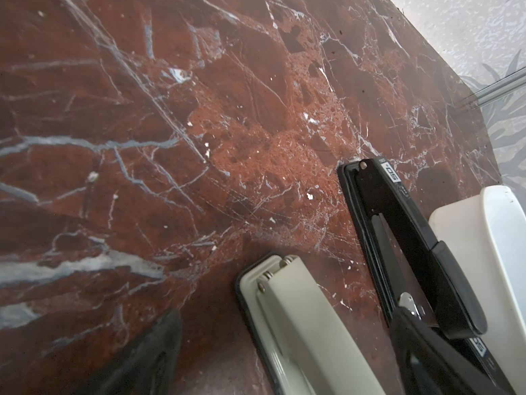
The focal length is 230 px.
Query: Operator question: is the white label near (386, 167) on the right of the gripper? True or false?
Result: True
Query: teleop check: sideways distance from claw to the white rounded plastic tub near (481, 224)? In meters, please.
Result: right: 0.196
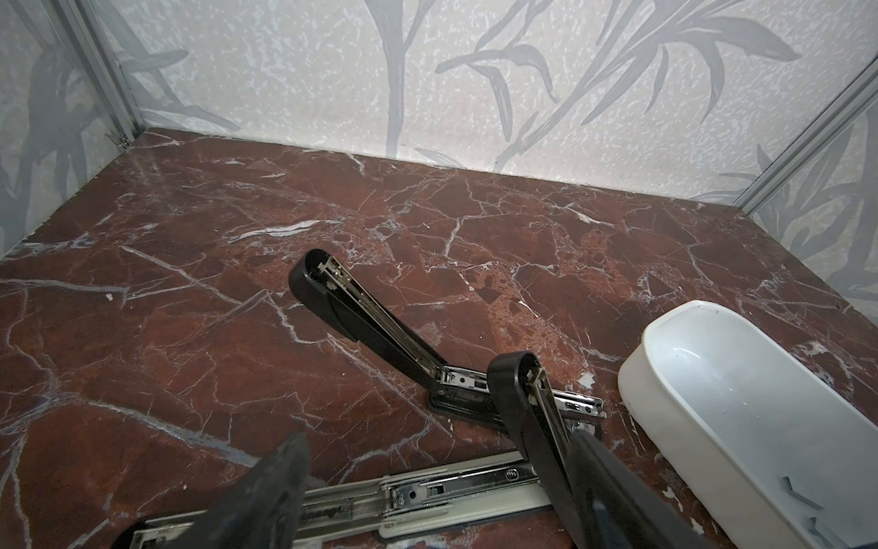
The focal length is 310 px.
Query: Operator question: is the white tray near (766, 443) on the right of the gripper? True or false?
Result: True
